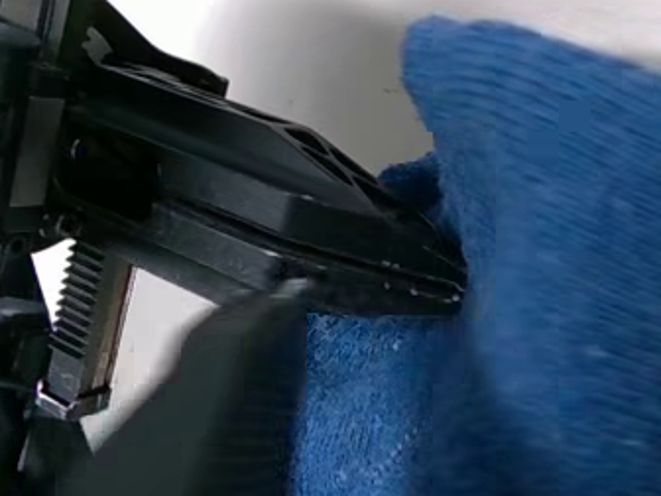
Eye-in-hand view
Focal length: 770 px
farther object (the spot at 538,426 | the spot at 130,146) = the spot at 130,146
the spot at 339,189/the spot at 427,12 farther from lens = the spot at 427,12
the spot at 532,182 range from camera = 0.078 metres
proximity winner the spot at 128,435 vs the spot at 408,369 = the spot at 128,435
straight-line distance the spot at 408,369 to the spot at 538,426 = 0.044 metres
